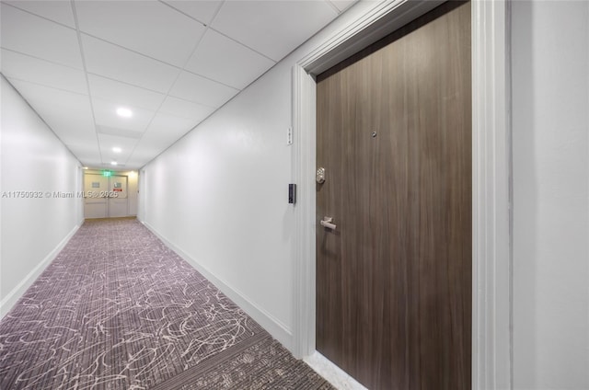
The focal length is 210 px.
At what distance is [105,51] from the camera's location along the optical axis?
170 cm

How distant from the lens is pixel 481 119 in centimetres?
84

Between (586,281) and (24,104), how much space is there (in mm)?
4892

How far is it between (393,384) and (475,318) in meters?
0.66

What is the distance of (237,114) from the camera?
7.92 feet

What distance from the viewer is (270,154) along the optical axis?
6.27ft

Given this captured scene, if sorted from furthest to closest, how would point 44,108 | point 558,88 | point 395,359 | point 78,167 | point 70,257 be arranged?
point 78,167
point 70,257
point 44,108
point 395,359
point 558,88

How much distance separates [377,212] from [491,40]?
0.87 metres

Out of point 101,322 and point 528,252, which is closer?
point 528,252

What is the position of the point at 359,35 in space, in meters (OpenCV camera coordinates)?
(0.39, -0.96, 1.25)

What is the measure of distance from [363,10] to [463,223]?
1305 mm

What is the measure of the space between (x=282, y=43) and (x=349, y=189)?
1.26 metres

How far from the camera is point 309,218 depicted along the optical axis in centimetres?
157

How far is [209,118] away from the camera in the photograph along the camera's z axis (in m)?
3.09

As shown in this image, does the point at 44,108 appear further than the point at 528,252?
Yes

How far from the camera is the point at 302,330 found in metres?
1.55

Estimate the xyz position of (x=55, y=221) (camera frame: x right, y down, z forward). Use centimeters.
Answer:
(-470, 52, 411)

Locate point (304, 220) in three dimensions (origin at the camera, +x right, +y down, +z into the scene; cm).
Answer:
(7, 19, 156)

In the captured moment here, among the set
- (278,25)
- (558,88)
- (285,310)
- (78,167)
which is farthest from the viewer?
(78,167)

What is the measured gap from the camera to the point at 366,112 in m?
1.30

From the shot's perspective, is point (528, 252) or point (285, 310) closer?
point (528, 252)

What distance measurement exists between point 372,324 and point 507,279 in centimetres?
74

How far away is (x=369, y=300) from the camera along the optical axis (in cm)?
129
